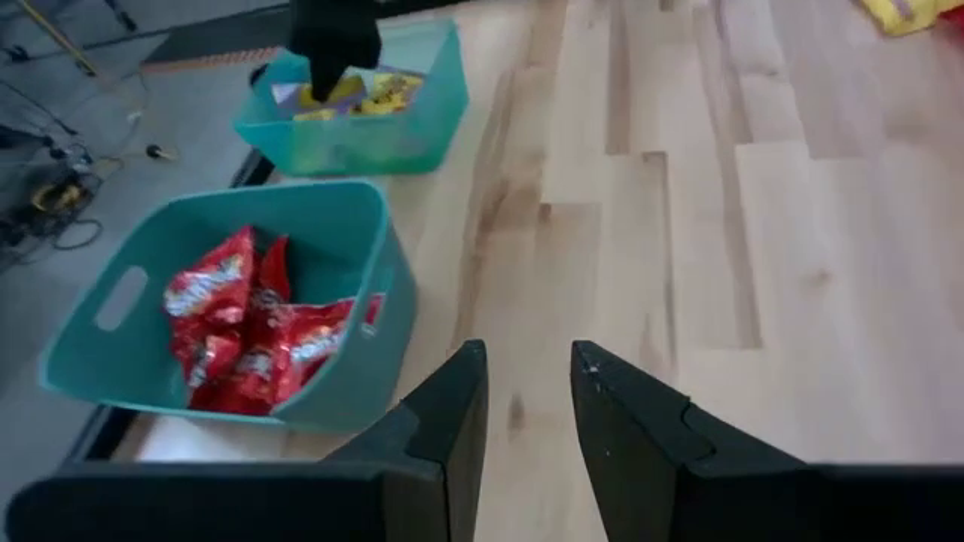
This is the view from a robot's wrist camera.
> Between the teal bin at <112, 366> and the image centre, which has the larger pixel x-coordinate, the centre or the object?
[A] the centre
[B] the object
A
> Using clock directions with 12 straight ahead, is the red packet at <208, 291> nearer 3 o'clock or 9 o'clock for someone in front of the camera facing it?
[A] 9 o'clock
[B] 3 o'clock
B
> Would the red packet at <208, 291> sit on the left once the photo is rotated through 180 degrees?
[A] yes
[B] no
B
